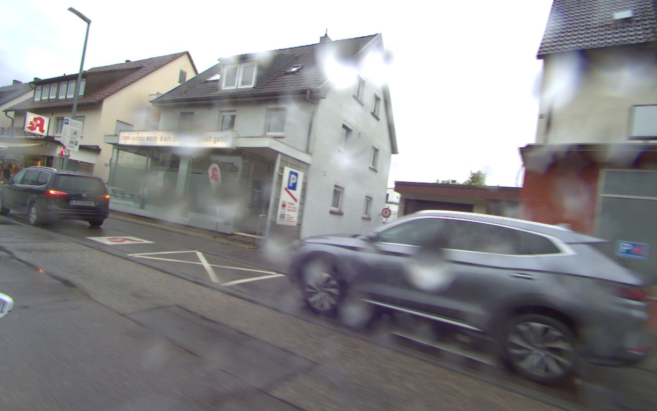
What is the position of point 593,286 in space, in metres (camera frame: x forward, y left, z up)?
(3.38, -2.63, -0.69)

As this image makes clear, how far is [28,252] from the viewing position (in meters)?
6.63

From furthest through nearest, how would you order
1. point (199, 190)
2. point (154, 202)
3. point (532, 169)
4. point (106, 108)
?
point (106, 108), point (154, 202), point (199, 190), point (532, 169)

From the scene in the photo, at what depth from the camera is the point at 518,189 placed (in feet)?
29.5

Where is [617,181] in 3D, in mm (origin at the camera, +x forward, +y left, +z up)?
(6865, -5853, 649)

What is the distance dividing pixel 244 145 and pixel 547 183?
895cm

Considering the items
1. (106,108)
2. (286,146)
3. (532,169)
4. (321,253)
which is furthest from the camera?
(106,108)

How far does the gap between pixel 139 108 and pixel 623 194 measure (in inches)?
1022

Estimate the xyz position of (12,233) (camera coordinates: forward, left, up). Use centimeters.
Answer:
(838, 789, -45)

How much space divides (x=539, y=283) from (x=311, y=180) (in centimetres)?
1060

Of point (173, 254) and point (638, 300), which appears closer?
point (638, 300)

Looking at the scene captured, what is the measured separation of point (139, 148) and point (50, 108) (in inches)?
577

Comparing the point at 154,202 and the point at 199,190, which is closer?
the point at 199,190

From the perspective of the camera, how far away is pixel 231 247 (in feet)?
33.9

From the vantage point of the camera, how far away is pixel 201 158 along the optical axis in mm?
14746

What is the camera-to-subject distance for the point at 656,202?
257 inches

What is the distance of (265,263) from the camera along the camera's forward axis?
8.40 metres

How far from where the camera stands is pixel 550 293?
3517mm

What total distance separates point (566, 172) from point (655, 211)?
163 cm

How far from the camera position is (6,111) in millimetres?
27086

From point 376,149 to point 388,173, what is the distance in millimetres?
2323

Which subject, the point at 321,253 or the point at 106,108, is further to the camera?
the point at 106,108

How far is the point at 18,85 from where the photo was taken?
126 feet
